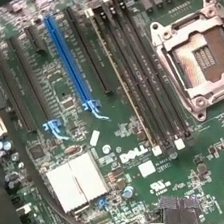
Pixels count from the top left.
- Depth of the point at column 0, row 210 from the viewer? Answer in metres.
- 0.276 m
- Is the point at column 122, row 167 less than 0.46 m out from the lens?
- yes
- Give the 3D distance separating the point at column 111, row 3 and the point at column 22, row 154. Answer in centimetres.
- 16.3 cm
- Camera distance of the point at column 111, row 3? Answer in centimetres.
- 29.4 cm
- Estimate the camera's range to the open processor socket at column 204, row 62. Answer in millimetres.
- 287 mm
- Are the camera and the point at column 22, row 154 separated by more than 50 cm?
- no
